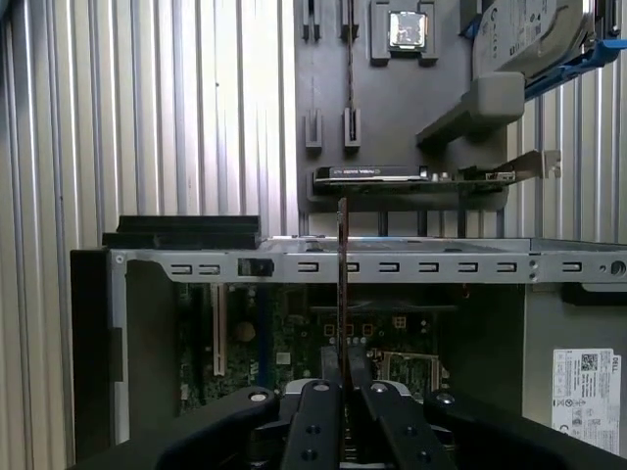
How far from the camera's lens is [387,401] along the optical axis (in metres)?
0.106

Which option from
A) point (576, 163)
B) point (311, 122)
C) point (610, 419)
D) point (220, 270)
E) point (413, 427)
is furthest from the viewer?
point (576, 163)

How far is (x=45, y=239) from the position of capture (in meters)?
0.374

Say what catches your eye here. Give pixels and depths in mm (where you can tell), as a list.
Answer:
- ram [342, 265]
- black card [373, 174]: 301 mm

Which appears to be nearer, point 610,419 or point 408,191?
point 610,419

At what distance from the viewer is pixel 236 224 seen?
9.43 inches

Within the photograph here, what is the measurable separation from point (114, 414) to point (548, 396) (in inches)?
10.12

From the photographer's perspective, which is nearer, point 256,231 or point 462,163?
point 256,231

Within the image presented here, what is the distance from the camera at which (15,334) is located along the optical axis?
37.6 centimetres

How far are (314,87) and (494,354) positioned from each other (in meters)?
0.276

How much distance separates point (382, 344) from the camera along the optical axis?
37.4 cm

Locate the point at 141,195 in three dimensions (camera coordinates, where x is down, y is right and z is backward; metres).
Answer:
(-0.043, -0.168, -0.374)

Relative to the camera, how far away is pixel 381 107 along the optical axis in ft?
1.212

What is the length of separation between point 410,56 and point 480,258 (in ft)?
0.785

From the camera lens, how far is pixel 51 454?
38.2 cm

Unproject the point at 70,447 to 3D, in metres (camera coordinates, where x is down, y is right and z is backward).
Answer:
(0.208, -0.244, -0.382)

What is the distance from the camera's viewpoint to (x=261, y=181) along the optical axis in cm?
37.7

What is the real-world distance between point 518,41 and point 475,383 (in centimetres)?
26.5
